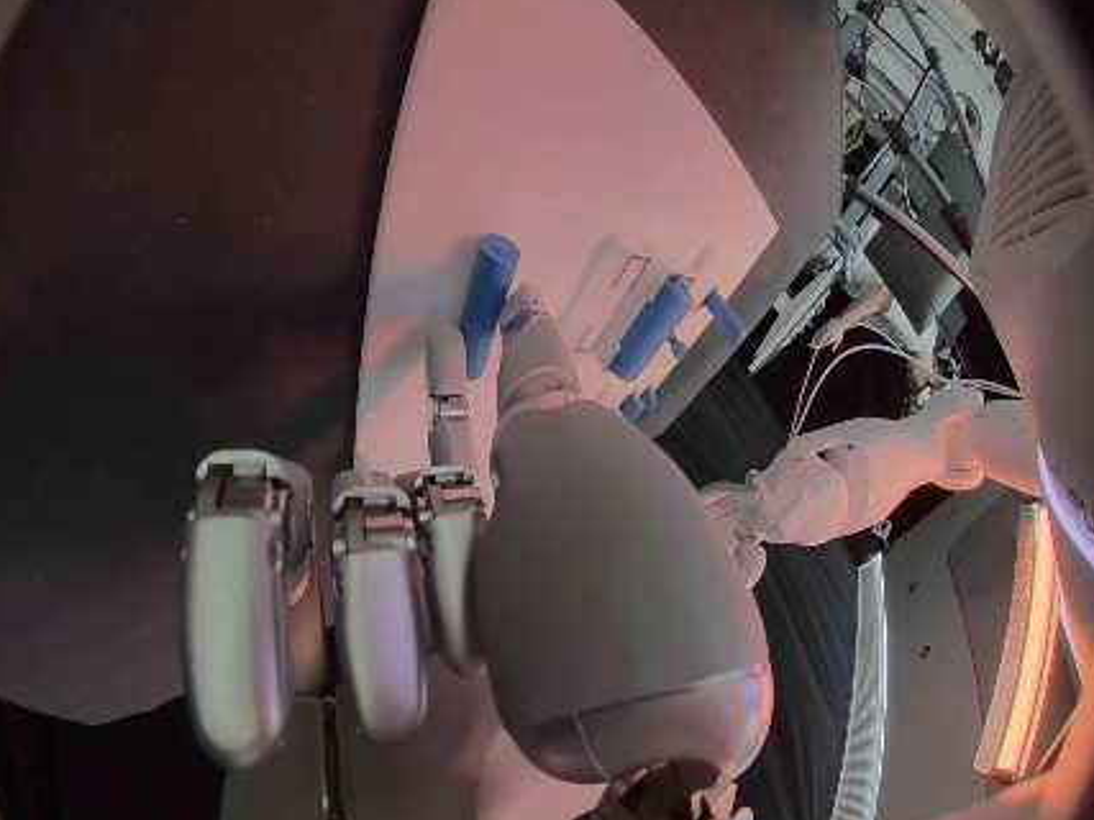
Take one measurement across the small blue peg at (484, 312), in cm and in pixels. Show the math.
Physical size ≈ 5.2 cm
Edge pixels: (469, 377), (502, 237)
Size in the image = √((502 − 469)² + (377 − 237)²) = 144 px
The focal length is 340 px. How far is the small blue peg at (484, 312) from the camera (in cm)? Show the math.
Distance from the camera = focal length × physical size ÷ size in the image = 340 × 5.2 ÷ 144 = 12.3 cm
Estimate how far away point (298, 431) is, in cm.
12.5
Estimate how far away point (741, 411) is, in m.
1.82
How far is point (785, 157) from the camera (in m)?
0.19
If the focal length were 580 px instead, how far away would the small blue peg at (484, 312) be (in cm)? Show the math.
Distance from the camera = focal length × physical size ÷ size in the image = 580 × 5.2 ÷ 144 = 20.9 cm
